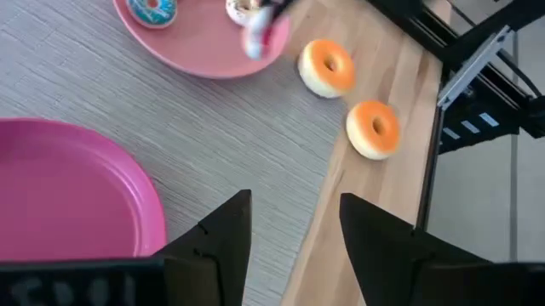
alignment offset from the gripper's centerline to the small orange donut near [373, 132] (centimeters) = 12.5 right, 4.3 down
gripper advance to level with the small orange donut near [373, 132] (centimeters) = 27.2
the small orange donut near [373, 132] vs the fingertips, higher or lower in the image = higher
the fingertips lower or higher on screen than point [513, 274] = higher
